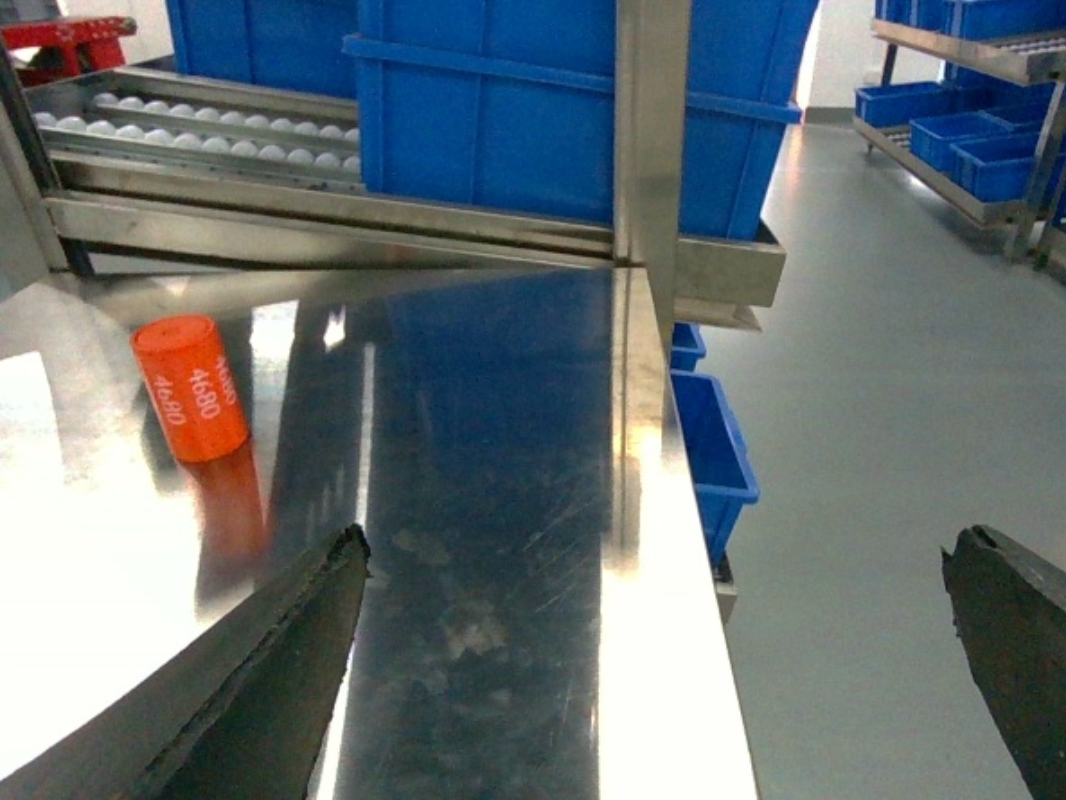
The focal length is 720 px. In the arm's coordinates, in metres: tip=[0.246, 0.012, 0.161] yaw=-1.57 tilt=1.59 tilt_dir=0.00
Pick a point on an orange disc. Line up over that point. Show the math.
Orange disc: pixel (182, 358)
Spot straight below the gripper: below the picture
Offset right in the picture ~ -0.257 m
Offset up in the picture ~ 0.299 m
Picture right, in the arm's axes = (cos(yaw), sin(yaw)) = (cos(-1.57), sin(-1.57)) = (0.001, -1.000)
Picture up, in the arm's axes = (-sin(yaw), cos(yaw)) = (1.000, 0.001)
Move = offset right * picture right + offset up * picture up = -0.257 * (0.001, -1.000) + 0.299 * (1.000, 0.001) = (0.299, 0.257) m
Target = tip + move = (0.246, 0.012) + (0.299, 0.257) = (0.545, 0.269) m
Distance to move = sqrt(0.299**2 + 0.257**2) = 0.394 m
Lined up before moving (within 0.02 m)? 0.394 >= 0.02, so no
